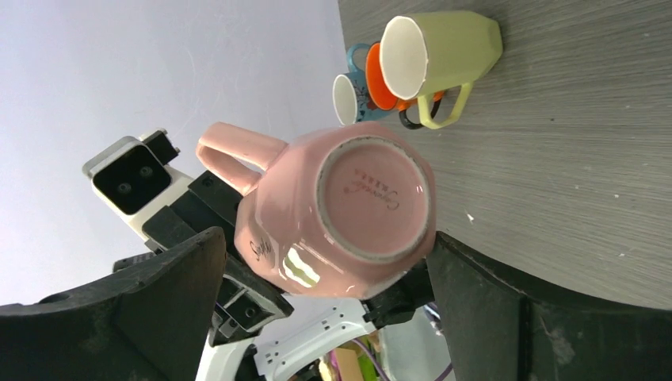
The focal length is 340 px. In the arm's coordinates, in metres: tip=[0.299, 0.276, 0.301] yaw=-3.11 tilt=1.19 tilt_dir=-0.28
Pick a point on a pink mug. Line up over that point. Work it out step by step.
Pink mug: pixel (337, 220)
Where the gripper would land: right of the image
Error right in the image ≈ 0.023 m, ignoring height (the point only appears left of the landing spot because of the viewpoint)
Error up in the image ≈ 0.026 m
Image right, in the arm's axes = (cos(yaw), sin(yaw)) = (cos(-3.11), sin(-3.11)) = (-1.000, -0.032)
Image up, in the arm's axes = (-sin(yaw), cos(yaw)) = (0.032, -1.000)
Move = error right × image right + error up × image up = 0.023 × (-1.000, -0.032) + 0.026 × (0.032, -1.000) = (-0.022, -0.027) m
Target = tip + move = (0.299, 0.276) + (-0.022, -0.027) = (0.277, 0.249) m
Length of the move = √((-0.022)² + (-0.027)²) = 0.035 m
Lined up before moving (within 0.02 m)? 0.035 ≥ 0.02, so no
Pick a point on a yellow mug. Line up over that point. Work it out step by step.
Yellow mug: pixel (440, 45)
Where the gripper would land: right of the image
Error right in the image ≈ -0.171 m
Error up in the image ≈ 0.038 m
Image right, in the arm's axes = (cos(yaw), sin(yaw)) = (cos(-3.11), sin(-3.11)) = (-1.000, -0.032)
Image up, in the arm's axes = (-sin(yaw), cos(yaw)) = (0.032, -1.000)
Move = error right × image right + error up × image up = -0.171 × (-1.000, -0.032) + 0.038 × (0.032, -1.000) = (0.172, -0.033) m
Target = tip + move = (0.299, 0.276) + (0.172, -0.033) = (0.471, 0.243) m
Length of the move = √(0.172² + (-0.033)²) = 0.175 m
Lined up before moving (within 0.02 m)? 0.175 ≥ 0.02, so no
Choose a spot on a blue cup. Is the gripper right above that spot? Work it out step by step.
Blue cup: pixel (356, 107)
Where the gripper would land: right of the image
Error right in the image ≈ -0.329 m
Error up in the image ≈ -0.072 m
Image right, in the arm's axes = (cos(yaw), sin(yaw)) = (cos(-3.11), sin(-3.11)) = (-1.000, -0.032)
Image up, in the arm's axes = (-sin(yaw), cos(yaw)) = (0.032, -1.000)
Move = error right × image right + error up × image up = -0.329 × (-1.000, -0.032) + (-0.072) × (0.032, -1.000) = (0.327, 0.083) m
Target = tip + move = (0.299, 0.276) + (0.327, 0.083) = (0.626, 0.359) m
Length of the move = √(0.327² + 0.083²) = 0.337 m
Lined up (within 0.02 m)? 0.337 ≥ 0.02, so no
